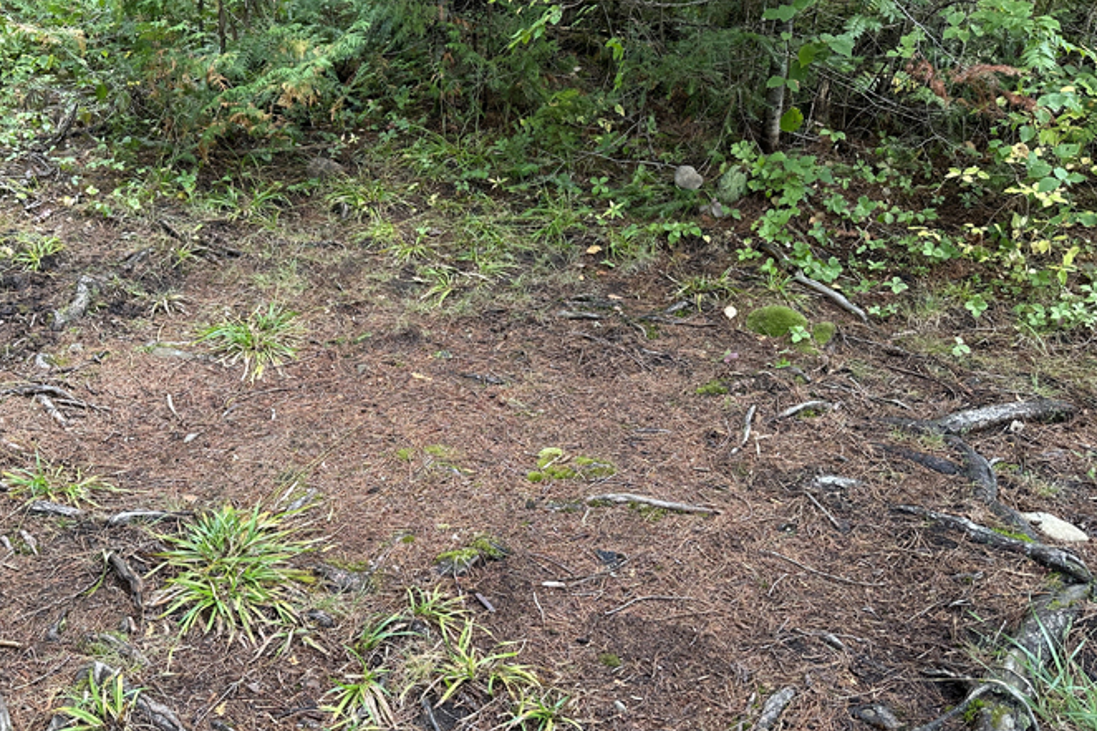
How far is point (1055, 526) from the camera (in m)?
3.48
